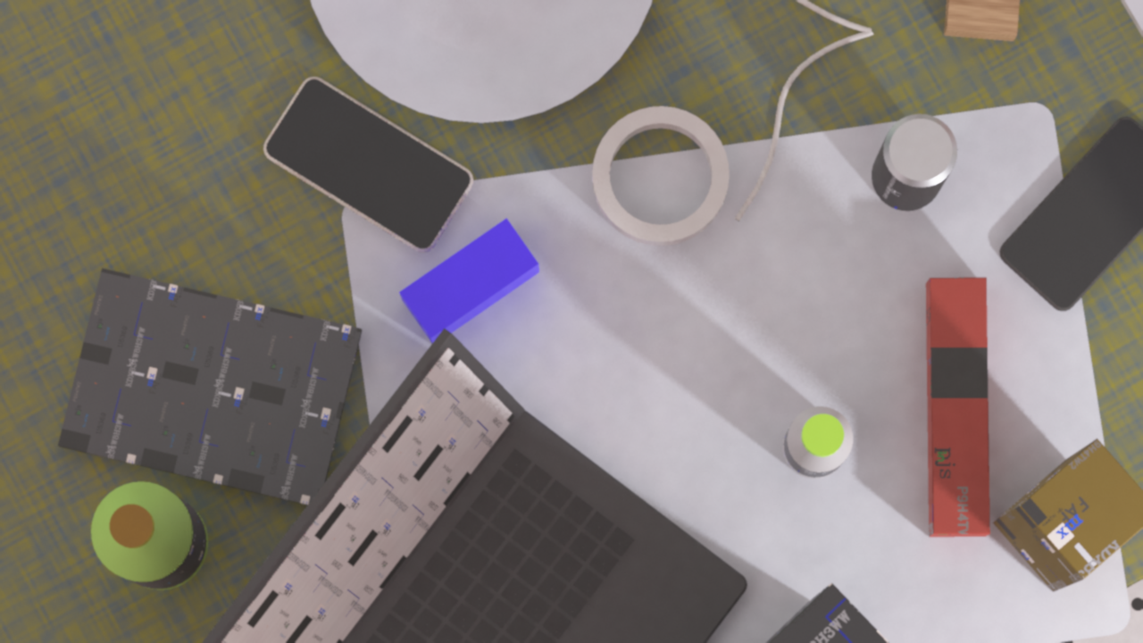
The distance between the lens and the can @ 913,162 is 3.00 m.
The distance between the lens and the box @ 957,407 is 3.08 m.
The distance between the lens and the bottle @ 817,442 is 3.00 m.
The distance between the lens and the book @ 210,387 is 3.11 m.
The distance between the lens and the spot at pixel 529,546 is 3.09 m.
